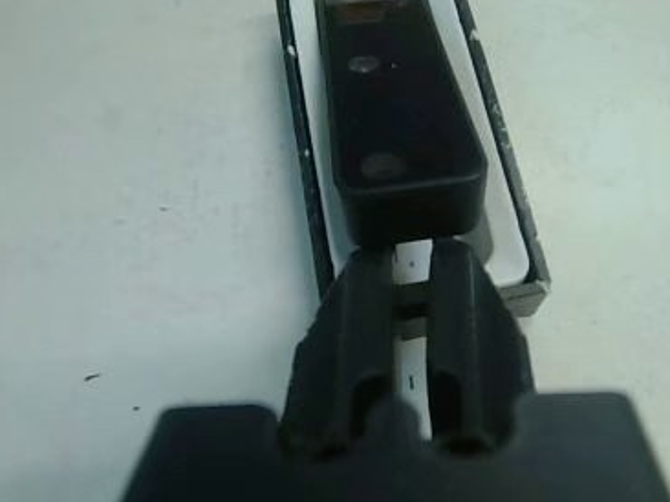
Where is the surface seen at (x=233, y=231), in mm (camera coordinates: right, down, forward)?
(-26, -5, 149)

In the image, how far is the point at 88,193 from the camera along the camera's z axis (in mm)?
161

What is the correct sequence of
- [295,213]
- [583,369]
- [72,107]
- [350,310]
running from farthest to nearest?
[72,107], [295,213], [583,369], [350,310]

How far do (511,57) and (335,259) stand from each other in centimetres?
8.6

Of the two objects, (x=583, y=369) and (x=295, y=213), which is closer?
(x=583, y=369)

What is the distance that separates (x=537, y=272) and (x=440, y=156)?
0.033 meters

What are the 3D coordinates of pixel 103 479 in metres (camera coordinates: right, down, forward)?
(-0.053, 0.052, 0.130)

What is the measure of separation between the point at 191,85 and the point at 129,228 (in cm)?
4.7

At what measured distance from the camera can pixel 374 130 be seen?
11.0cm

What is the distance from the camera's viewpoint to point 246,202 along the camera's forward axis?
0.152 meters

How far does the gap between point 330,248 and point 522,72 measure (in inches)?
3.23

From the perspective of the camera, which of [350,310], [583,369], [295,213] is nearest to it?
[350,310]

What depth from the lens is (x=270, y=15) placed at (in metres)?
0.176

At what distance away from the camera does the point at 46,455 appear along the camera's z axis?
0.134 m

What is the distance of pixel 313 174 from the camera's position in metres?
0.131

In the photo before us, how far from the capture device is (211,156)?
15.9cm

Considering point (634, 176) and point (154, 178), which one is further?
point (154, 178)

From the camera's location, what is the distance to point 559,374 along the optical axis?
0.122 m

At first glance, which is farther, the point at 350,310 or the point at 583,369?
the point at 583,369

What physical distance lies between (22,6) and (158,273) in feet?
0.358

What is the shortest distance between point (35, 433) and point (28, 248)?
49 millimetres

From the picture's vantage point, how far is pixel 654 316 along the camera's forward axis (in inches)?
4.85

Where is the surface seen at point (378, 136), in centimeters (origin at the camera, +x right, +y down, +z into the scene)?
(0.9, -2.3, 10.9)
